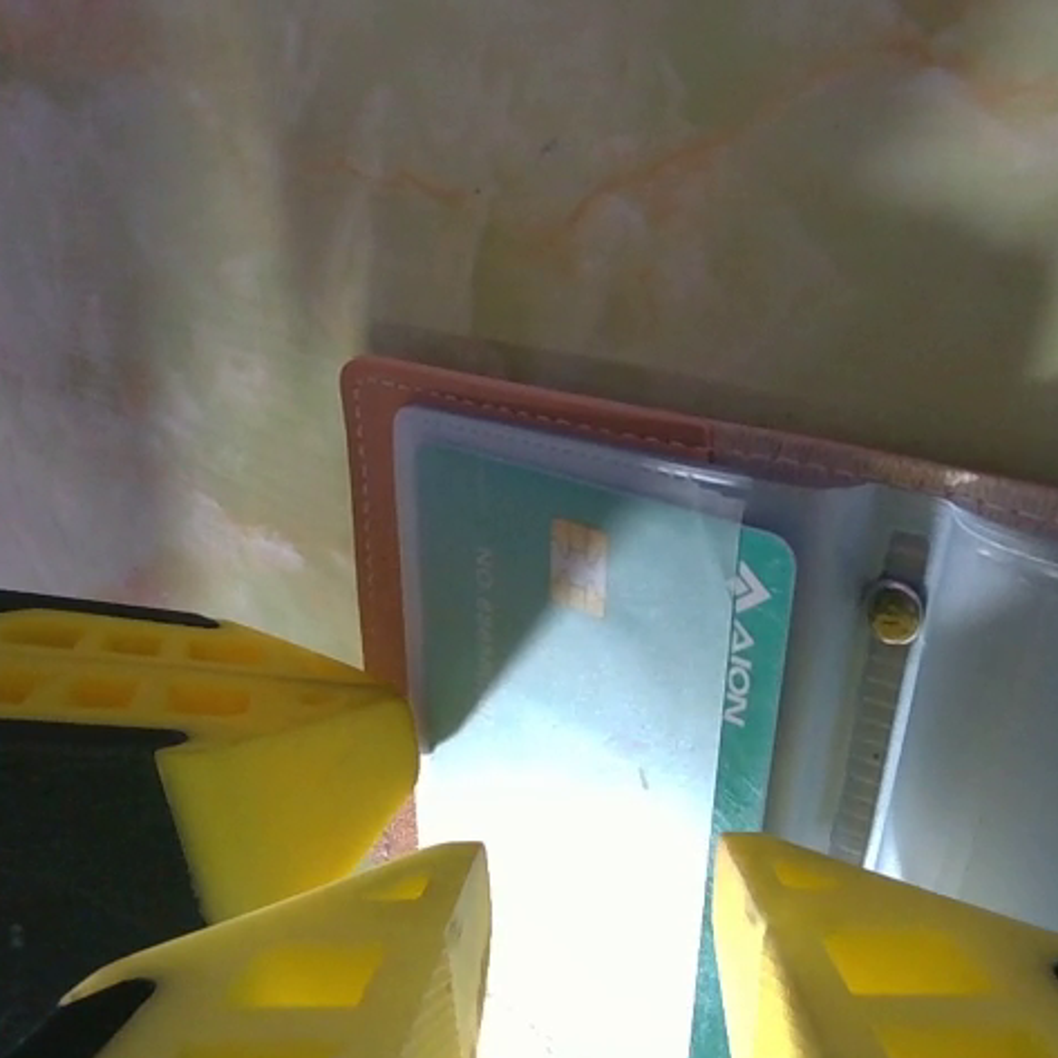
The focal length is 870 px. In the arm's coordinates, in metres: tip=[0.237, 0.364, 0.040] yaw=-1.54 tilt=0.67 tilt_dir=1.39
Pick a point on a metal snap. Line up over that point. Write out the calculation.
Metal snap: at (893, 609)
Spot straight below the gripper: (677, 811)
Offset right in the image ~ 0.021 m
Offset up in the image ~ 0.028 m
Image right, in the arm's axes = (cos(yaw), sin(yaw)) = (cos(-1.54), sin(-1.54)) = (0.031, -1.000)
Image up, in the arm's axes = (-sin(yaw), cos(yaw)) = (1.000, 0.031)
Move = offset right * image right + offset up * image up = 0.021 * (0.031, -1.000) + 0.028 * (1.000, 0.031) = (0.029, -0.020) m
Target = tip + move = (0.237, 0.364) + (0.029, -0.020) = (0.266, 0.344) m
Length of the move = sqrt(0.029**2 + (-0.020)**2) = 0.035 m
Lined up already (within 0.02 m)? 0.035 >= 0.02, so no
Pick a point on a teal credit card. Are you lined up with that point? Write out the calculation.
Teal credit card: at (602, 649)
Spot straight below the gripper: (677, 811)
Offset right in the image ~ -0.010 m
Offset up in the image ~ 0.018 m
Image right, in the arm's axes = (cos(yaw), sin(yaw)) = (cos(-1.54), sin(-1.54)) = (0.031, -1.000)
Image up, in the arm's axes = (-sin(yaw), cos(yaw)) = (1.000, 0.031)
Move = offset right * image right + offset up * image up = -0.010 * (0.031, -1.000) + 0.018 * (1.000, 0.031) = (0.018, 0.011) m
Target = tip + move = (0.237, 0.364) + (0.018, 0.011) = (0.255, 0.375) m
Length of the move = sqrt(0.018**2 + 0.011**2) = 0.021 m
Lined up (within 0.02 m)? 0.021 >= 0.02, so no
